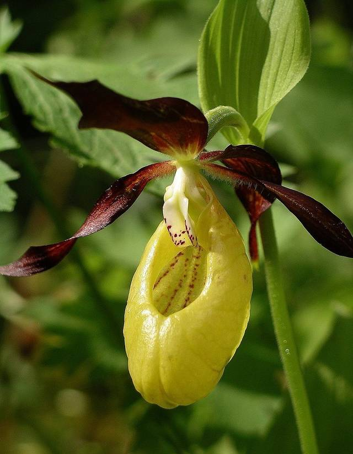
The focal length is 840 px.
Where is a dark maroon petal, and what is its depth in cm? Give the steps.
Pixel: (139, 117)
Edge pixels: (35, 74), (206, 137)
Span in the image = √((206 - 35)² + (137 - 74)²) = 182 px
True span ≈ 2.8 cm
Depth = focal length · true span / span in the image = 840 · 2.8 / 182 = 12.9 cm
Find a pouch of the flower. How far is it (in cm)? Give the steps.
Pixel: (188, 309)
Edge pixels: (160, 405), (214, 195)
Span in the image = √((214 - 160)² + (405 - 195)²) = 217 px
True span ≈ 3.5 cm
Depth = focal length · true span / span in the image = 840 · 3.5 / 217 = 13.5 cm
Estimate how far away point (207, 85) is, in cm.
14.2
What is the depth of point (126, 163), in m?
0.173
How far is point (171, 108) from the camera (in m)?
0.131
